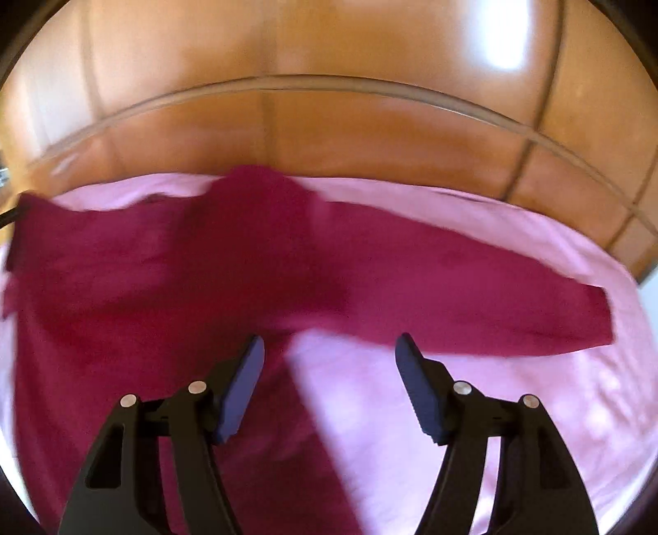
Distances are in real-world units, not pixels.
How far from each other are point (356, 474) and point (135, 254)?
0.276m

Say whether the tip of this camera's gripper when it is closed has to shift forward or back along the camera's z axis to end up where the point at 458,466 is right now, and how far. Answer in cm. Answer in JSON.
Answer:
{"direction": "back", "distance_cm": 8.6}

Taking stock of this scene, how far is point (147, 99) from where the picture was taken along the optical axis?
0.273 meters

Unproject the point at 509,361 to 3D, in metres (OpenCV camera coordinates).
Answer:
(0.160, 0.076, 0.175)

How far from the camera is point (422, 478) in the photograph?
118 millimetres

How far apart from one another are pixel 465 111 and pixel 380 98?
0.117m

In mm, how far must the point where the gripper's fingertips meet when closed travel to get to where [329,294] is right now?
64

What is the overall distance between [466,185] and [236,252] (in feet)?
1.129

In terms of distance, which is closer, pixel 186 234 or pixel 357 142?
pixel 186 234

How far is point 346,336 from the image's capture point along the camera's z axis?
183 mm

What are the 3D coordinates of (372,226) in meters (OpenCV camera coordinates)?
(0.040, -0.045, 0.231)

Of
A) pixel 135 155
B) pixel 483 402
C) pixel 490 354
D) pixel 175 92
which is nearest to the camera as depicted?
pixel 483 402

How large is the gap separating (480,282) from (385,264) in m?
0.092

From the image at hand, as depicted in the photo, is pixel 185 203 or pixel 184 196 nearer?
pixel 185 203

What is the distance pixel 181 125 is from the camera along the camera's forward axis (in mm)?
322

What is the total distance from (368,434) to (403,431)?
0.94 inches

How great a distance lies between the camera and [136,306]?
0.573ft

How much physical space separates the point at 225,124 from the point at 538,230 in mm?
503

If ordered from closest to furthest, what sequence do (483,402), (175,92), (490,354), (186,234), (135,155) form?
(483,402)
(490,354)
(186,234)
(175,92)
(135,155)

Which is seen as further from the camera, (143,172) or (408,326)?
(143,172)

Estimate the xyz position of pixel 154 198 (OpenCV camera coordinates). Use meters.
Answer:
(-0.247, -0.109, 0.288)

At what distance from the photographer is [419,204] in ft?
0.953

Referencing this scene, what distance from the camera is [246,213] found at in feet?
0.774

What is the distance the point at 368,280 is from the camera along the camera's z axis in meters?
0.199

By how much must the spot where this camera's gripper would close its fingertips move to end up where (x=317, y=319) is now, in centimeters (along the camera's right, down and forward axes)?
(-1.0, -0.5, 5.2)

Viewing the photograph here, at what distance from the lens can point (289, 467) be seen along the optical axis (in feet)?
0.410

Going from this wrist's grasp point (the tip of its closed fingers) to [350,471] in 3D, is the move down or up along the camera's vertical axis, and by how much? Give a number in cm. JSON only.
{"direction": "down", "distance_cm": 8.6}
